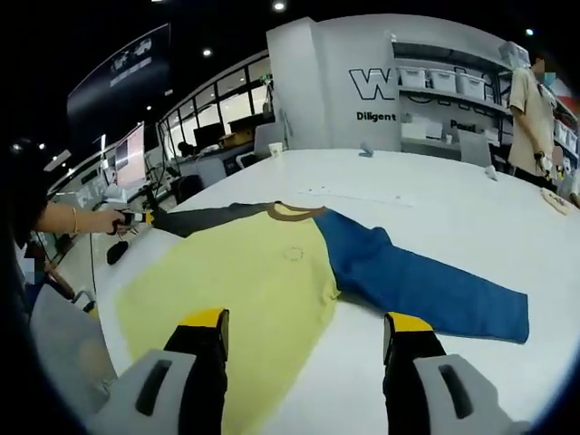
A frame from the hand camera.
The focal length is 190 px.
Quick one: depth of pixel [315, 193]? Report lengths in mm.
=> 499
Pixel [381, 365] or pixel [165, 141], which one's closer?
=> pixel [381, 365]
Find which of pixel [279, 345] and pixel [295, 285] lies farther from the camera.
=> pixel [295, 285]
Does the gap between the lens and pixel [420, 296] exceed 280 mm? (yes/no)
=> no
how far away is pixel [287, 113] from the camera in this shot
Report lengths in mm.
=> 2334
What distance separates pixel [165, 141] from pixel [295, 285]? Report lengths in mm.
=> 7038
